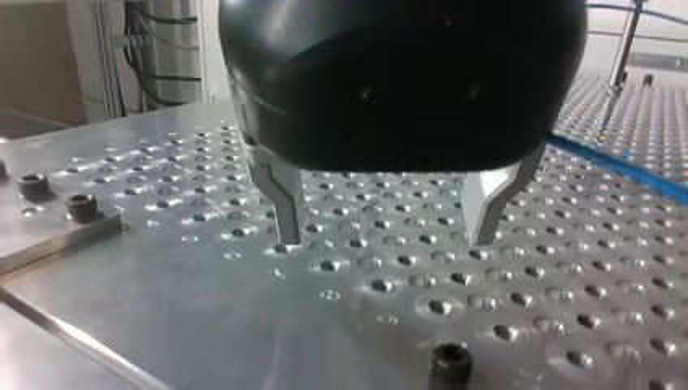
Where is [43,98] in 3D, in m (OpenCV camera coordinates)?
(-1.411, -0.516, 2.276)

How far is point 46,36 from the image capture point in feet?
7.270

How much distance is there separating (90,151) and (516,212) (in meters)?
0.213

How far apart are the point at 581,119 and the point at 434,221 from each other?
0.256m

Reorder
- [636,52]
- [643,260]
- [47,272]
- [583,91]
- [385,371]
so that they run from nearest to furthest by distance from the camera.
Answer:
1. [385,371]
2. [47,272]
3. [643,260]
4. [583,91]
5. [636,52]

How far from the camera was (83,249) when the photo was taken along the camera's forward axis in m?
0.167

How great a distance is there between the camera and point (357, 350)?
0.131 metres

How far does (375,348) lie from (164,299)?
0.064 m

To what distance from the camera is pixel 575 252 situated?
0.190 m

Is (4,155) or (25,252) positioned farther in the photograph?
(4,155)

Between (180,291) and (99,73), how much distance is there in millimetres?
1942

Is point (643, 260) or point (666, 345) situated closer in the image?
point (666, 345)

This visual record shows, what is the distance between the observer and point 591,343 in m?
0.140

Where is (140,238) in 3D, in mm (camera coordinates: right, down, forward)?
(-75, 10, 177)

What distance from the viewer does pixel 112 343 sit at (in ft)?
0.418

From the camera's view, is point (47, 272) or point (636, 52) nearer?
point (47, 272)

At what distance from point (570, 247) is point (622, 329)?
0.170 feet

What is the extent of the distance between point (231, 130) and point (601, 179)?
215 mm

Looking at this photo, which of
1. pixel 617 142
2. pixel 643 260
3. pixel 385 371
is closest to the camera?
pixel 385 371

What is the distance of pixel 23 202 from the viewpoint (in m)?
0.186

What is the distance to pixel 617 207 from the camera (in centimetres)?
23.4

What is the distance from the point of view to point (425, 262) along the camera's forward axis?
0.176 m

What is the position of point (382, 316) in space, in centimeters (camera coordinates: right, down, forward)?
(1.0, 3.1, 14.6)
